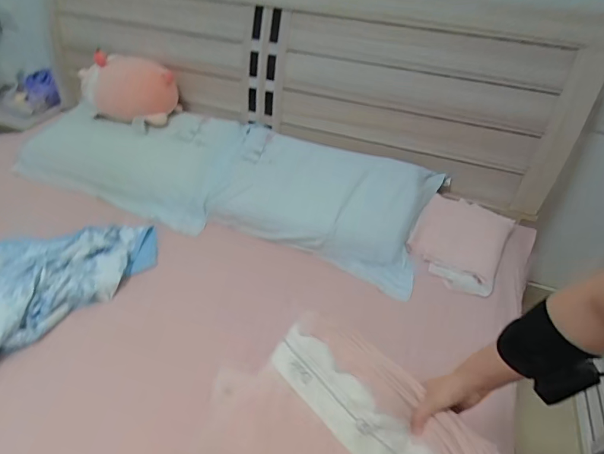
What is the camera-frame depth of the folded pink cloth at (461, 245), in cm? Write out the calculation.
Edge pixels: (413, 229), (499, 262)
Actual size parallel to the image plane ≈ 26.7 cm
Size in the image = √((499 - 413)² + (262 - 229)²) = 92 px
Focal length ≈ 390 px
Depth = focal length × actual size / size in the image = 390 × 26.7 / 92 = 113.2 cm
